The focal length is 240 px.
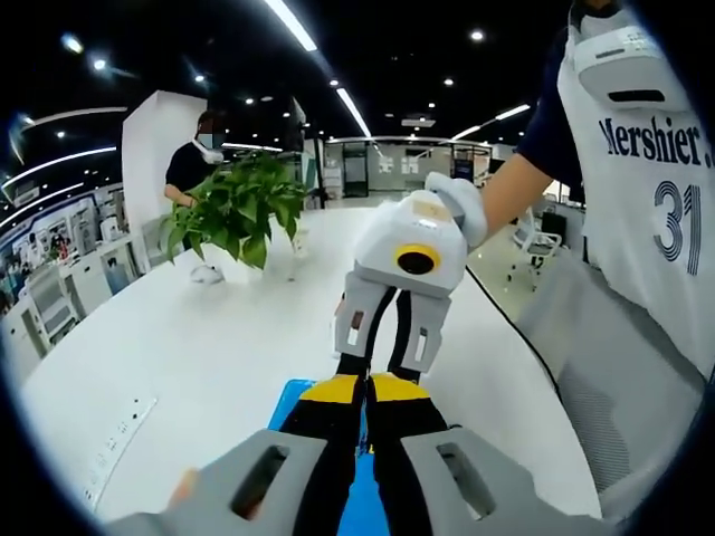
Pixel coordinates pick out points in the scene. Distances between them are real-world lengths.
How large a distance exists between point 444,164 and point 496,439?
19.889ft

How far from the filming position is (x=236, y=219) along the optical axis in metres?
0.457

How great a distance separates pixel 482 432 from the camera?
0.637ft

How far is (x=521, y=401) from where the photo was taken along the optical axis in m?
0.219

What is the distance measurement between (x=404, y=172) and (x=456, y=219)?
18.932 feet

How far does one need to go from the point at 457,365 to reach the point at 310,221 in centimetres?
121.6

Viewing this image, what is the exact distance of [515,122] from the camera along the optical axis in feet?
11.966

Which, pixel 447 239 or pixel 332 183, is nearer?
pixel 447 239

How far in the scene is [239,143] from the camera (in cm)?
420.9

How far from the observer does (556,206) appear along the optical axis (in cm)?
341.1

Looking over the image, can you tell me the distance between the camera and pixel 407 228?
0.139 metres

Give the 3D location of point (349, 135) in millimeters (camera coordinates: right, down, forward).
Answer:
(-270, -3330, 5190)

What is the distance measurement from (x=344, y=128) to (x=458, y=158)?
2.937 m

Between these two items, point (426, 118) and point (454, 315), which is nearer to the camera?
point (454, 315)

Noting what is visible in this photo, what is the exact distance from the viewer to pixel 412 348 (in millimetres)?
161

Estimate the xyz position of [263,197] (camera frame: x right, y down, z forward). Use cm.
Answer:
(-21.4, -16.0, 47.2)

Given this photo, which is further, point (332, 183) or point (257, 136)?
point (332, 183)

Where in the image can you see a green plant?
[240,212]
